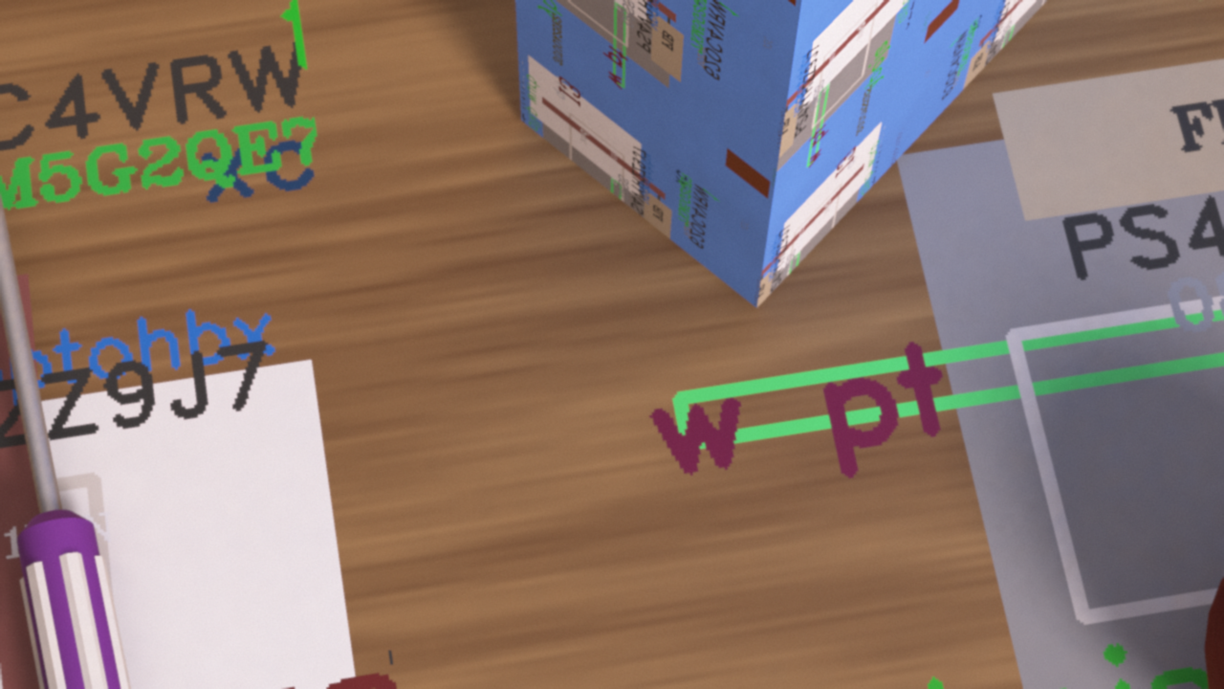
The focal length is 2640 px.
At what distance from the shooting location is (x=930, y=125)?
0.517 metres

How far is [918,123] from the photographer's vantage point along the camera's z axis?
0.508 metres

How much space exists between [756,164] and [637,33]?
30 millimetres

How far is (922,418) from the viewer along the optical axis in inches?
19.42

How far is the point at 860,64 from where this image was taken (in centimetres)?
44.6

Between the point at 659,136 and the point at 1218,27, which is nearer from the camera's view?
the point at 659,136

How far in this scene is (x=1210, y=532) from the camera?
1.591 feet

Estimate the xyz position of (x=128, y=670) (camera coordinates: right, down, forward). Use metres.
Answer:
(-0.086, 0.058, 0.473)

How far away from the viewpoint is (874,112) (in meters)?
0.475

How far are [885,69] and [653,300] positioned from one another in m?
0.069

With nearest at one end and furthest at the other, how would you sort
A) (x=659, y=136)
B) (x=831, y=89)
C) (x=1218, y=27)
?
1. (x=831, y=89)
2. (x=659, y=136)
3. (x=1218, y=27)

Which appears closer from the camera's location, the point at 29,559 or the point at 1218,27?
the point at 29,559

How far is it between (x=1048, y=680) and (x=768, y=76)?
0.127m

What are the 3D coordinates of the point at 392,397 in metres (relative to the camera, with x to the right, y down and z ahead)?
(-0.041, 0.010, 0.494)

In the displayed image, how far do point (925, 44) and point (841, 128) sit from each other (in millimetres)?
24

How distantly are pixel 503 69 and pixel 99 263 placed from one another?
0.286ft

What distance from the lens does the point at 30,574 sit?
0.466 m

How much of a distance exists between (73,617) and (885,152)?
17.3 cm

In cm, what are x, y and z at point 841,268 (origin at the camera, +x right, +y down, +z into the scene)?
(4.4, -1.5, 50.5)

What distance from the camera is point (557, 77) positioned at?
0.487 m

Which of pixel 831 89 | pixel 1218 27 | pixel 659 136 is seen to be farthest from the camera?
pixel 1218 27

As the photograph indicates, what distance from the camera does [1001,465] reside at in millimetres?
490
